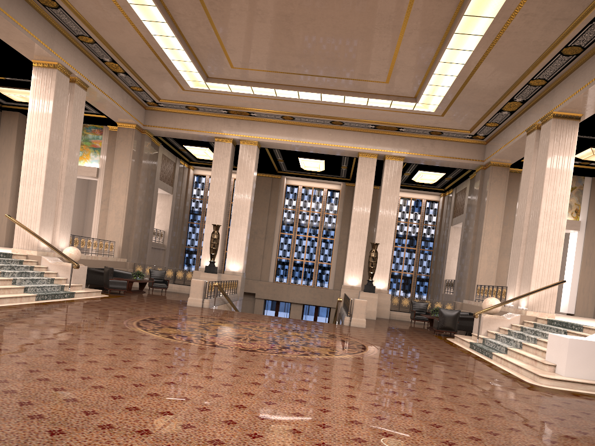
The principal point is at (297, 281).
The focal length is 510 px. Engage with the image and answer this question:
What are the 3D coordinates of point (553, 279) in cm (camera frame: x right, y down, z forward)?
(673, -7, 1346)

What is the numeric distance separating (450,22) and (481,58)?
1.76 meters

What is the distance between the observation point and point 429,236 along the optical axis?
89.4ft

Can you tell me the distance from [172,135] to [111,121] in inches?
94.8

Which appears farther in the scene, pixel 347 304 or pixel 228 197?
pixel 228 197

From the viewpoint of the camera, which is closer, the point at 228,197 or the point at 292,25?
the point at 292,25

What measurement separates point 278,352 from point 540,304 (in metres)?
8.28

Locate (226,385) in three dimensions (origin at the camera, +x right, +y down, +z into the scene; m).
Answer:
(-0.80, 1.18, 5.83)

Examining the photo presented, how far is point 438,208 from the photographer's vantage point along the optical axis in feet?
89.1

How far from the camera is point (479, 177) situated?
20.0 metres

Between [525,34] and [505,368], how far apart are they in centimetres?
751

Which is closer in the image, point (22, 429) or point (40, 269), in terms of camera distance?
point (22, 429)

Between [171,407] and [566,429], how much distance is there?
429 centimetres

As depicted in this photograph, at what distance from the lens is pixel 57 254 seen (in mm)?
15357

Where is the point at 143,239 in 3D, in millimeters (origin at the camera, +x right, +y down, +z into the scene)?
(-6678, -1834, 22244)

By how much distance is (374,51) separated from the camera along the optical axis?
13606 mm

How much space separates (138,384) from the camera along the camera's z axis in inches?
212

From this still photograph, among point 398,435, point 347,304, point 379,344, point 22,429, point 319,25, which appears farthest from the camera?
point 347,304

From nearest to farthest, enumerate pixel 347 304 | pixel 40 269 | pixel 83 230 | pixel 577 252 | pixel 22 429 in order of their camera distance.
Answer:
pixel 22 429, pixel 40 269, pixel 347 304, pixel 577 252, pixel 83 230

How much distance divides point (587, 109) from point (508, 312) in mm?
5667

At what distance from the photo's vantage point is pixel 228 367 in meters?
6.86

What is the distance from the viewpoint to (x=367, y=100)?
17.0 meters

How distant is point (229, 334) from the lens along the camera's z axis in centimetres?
1009
